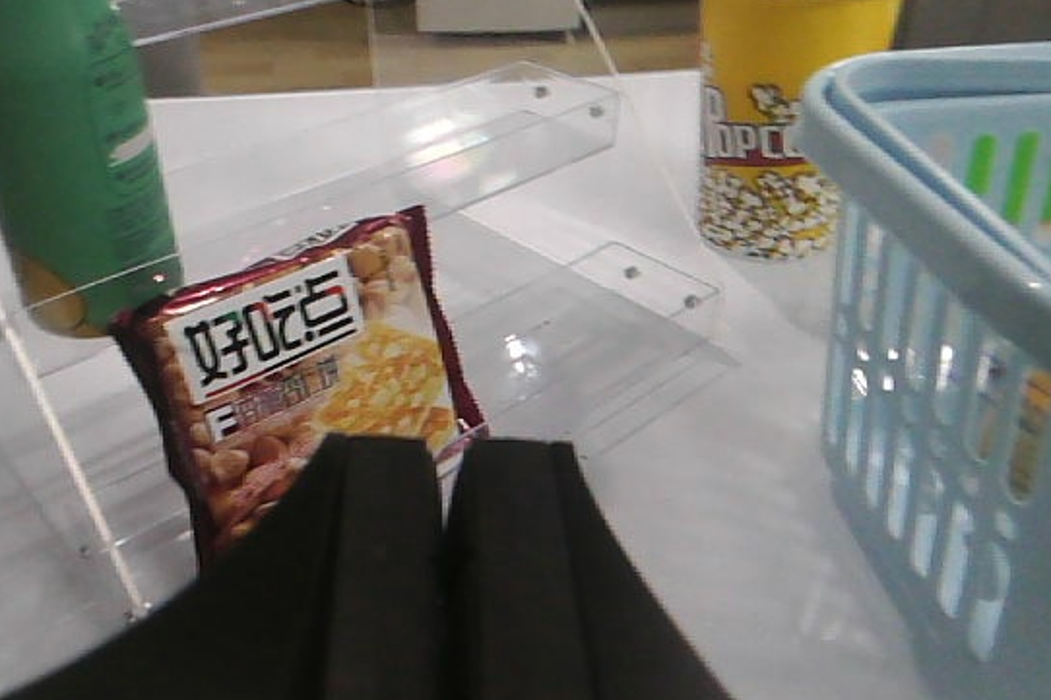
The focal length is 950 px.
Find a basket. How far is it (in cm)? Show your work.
Position in the image: (933, 464)
Opposite edges: (932, 51), (932, 689)
Size in pixels = 689 - 51 = 638 px
Actual size ~ 24.6 cm
Depth = focal length * actual size / size in pixels = 950 * 24.6 / 638 = 36.6 cm
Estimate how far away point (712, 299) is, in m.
0.574
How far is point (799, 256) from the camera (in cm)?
61.6
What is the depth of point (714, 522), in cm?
42.3
